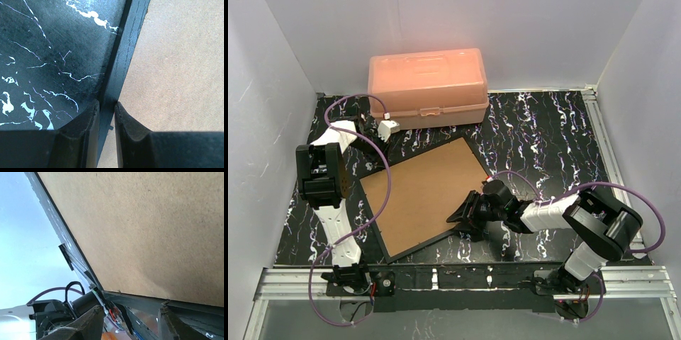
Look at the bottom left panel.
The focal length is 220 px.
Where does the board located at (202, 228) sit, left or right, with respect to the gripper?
Right.

